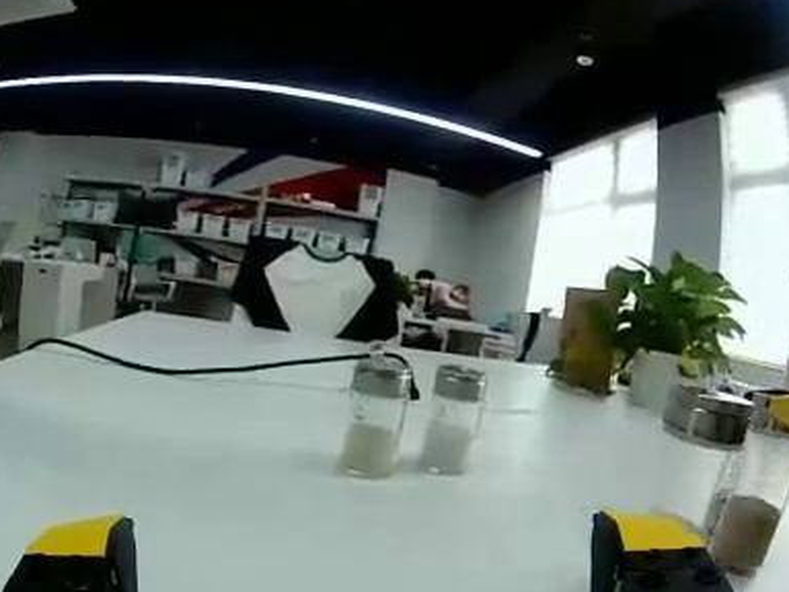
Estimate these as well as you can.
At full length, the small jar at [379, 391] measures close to 94 millimeters.
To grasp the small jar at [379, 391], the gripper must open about 40 millimeters.
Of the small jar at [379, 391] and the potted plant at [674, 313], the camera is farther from the potted plant.
